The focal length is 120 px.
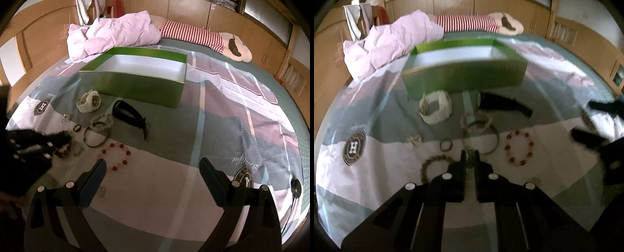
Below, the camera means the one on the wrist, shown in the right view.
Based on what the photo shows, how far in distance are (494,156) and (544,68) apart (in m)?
0.41

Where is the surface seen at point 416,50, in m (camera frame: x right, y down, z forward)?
(-0.164, -0.224, 0.291)

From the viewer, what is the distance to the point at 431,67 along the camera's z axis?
0.19m

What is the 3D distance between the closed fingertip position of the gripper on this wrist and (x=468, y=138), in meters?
0.05

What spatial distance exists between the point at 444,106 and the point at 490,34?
2.616ft

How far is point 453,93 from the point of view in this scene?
0.25 meters

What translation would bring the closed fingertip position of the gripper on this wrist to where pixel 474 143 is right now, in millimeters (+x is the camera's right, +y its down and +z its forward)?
(8, -4, 48)

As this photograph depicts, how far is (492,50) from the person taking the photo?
14.25 inches

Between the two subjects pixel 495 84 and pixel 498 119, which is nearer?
pixel 498 119

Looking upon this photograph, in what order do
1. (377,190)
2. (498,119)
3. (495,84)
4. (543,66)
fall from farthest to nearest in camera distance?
(543,66) > (495,84) > (498,119) > (377,190)

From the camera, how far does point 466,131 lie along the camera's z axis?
0.19 metres

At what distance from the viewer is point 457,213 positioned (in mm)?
116

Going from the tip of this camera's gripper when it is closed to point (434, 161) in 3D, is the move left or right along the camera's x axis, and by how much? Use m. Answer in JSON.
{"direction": "left", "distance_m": 0.049}

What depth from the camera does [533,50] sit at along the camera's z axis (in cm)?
50.5

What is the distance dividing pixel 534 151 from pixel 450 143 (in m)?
0.13

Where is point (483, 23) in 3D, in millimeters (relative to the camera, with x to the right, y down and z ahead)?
(116, -797, 706)

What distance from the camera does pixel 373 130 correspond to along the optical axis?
17.1 centimetres

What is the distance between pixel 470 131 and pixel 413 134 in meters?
0.10

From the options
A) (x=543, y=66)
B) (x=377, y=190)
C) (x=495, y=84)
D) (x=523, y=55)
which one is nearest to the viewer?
(x=377, y=190)

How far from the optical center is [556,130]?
193mm

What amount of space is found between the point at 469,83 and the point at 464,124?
0.304 ft

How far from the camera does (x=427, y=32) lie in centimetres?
44.1

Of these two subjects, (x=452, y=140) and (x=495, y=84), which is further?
(x=495, y=84)

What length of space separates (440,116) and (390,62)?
420 mm

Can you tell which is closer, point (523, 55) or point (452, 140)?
point (452, 140)

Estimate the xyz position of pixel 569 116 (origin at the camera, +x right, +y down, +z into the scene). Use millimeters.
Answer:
(249, -17, 217)

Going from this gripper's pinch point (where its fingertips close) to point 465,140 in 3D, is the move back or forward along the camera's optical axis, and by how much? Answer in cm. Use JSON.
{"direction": "forward", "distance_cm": 5.1}
